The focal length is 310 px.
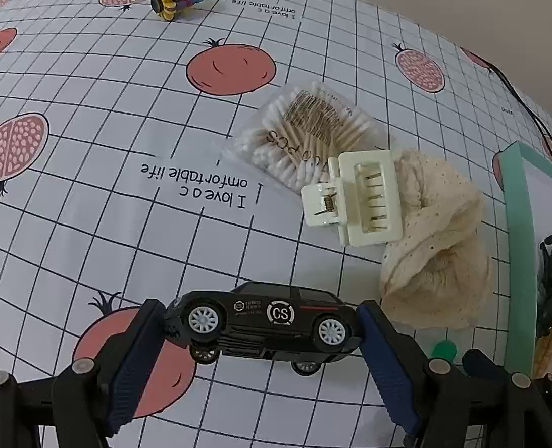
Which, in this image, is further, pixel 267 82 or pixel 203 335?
pixel 267 82

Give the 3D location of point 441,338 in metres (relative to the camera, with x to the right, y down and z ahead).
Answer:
(0.112, 0.076, 0.178)

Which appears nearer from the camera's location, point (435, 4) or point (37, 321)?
point (37, 321)

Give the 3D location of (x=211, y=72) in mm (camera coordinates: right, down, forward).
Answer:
(-48, -116, 213)

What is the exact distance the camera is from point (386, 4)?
0.359 m

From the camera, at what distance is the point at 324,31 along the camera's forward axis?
0.854 ft

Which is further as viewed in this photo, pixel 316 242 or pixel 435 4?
pixel 435 4

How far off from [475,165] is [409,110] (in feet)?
0.263

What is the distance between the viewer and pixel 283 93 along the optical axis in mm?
174

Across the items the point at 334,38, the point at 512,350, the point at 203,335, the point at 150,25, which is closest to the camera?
the point at 203,335

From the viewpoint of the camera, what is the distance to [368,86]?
0.242 metres

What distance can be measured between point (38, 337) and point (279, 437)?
0.147m

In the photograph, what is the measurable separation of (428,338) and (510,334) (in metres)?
0.092

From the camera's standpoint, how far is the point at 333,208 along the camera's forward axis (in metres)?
0.158

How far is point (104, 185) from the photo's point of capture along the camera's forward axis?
0.168 meters

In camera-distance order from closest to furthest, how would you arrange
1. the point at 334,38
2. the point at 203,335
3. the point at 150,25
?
the point at 203,335
the point at 150,25
the point at 334,38

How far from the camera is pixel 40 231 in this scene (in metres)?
0.150

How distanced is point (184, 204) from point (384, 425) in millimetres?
181

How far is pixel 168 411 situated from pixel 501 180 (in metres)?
0.329

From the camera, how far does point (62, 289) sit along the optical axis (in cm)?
14.3

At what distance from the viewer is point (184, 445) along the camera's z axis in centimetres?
12.9

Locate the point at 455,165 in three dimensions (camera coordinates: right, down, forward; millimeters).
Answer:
(156, -50, 233)

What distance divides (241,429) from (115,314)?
9.2cm
